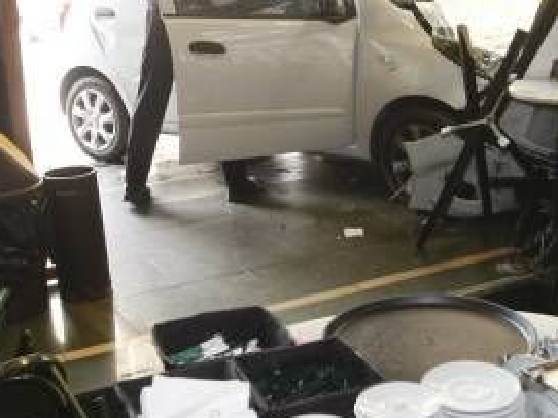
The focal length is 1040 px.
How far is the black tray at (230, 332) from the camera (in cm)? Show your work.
Endpoints: (154, 346), (282, 324)
True size ≈ 31.8 cm
Apparent size = √((282 − 154)² + (346 − 324)²) = 130 px
Distance = focal length × true size ÷ apparent size = 1040 × 31.8 ÷ 130 = 254.4 cm
